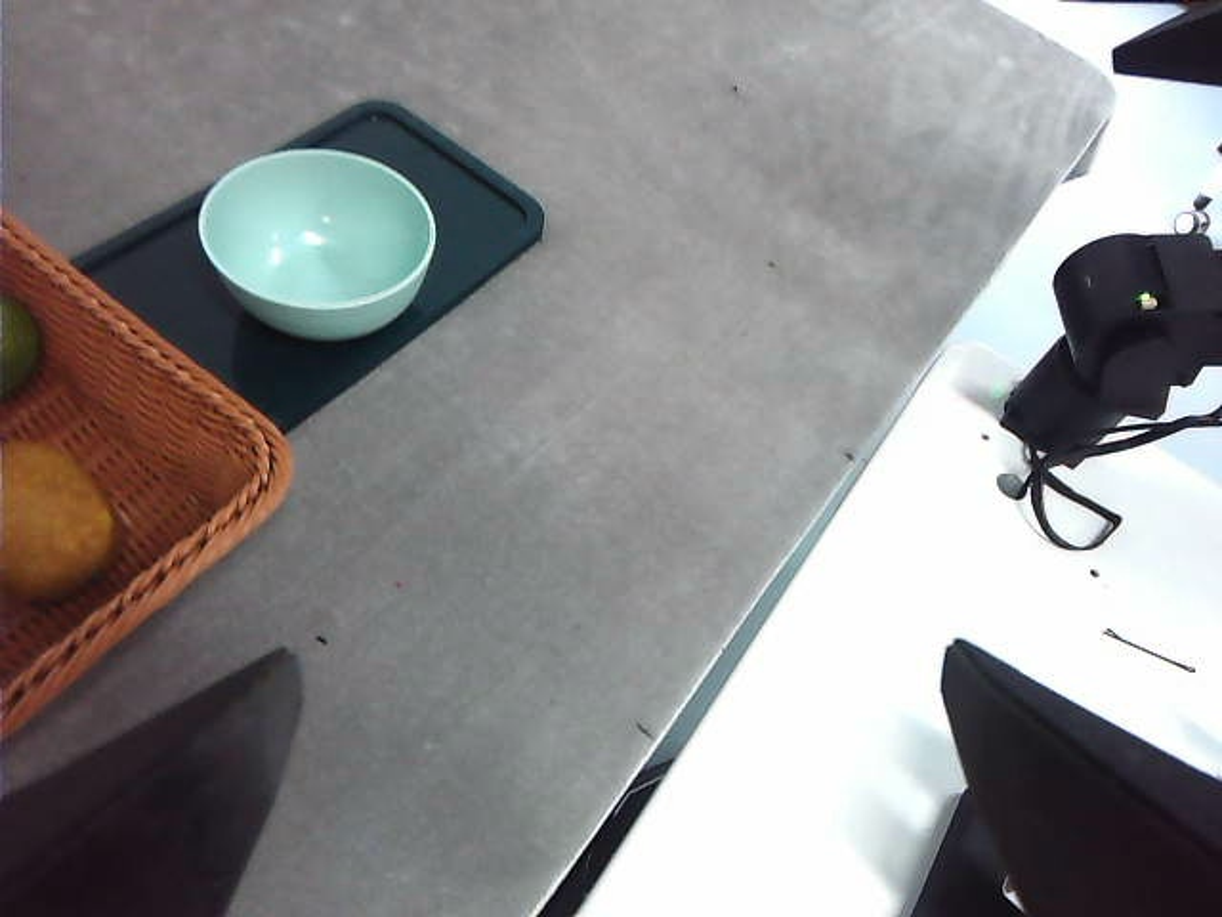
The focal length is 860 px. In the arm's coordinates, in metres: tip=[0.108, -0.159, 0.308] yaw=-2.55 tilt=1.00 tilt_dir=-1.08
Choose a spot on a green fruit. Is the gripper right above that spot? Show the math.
Green fruit: pixel (20, 329)
Spot straight below the gripper: below the picture
Error right in the picture ≈ -0.257 m
Error up in the picture ≈ 0.244 m
Picture right, in the arm's axes = (cos(yaw), sin(yaw)) = (cos(-2.55), sin(-2.55)) = (-0.830, -0.558)
Picture up, in the arm's axes = (-sin(yaw), cos(yaw)) = (0.558, -0.830)
Move = error right × picture right + error up × picture up = -0.257 × (-0.830, -0.558) + 0.244 × (0.558, -0.830) = (0.349, -0.059) m
New position = tip + move = (0.108, -0.159) + (0.349, -0.059) = (0.457, -0.218) m
Length of the move = √(0.349² + (-0.059)²) = 0.354 m
Lined up (within 0.02 m)? 0.354 ≥ 0.02, so no
